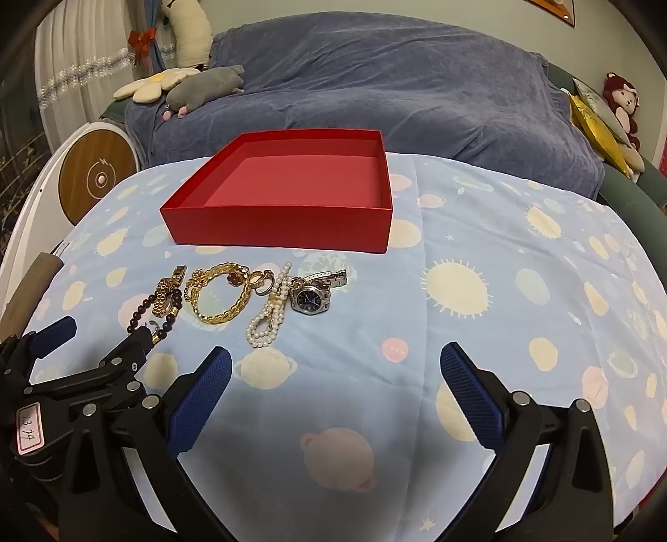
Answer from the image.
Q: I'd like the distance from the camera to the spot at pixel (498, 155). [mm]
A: 703 mm
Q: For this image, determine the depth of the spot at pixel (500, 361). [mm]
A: 157 mm
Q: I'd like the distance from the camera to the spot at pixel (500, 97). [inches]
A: 32.1 in
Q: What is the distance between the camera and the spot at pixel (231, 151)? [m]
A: 0.354 m
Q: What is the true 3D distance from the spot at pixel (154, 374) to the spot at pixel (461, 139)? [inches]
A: 37.6 in
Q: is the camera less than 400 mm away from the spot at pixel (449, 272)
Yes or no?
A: yes
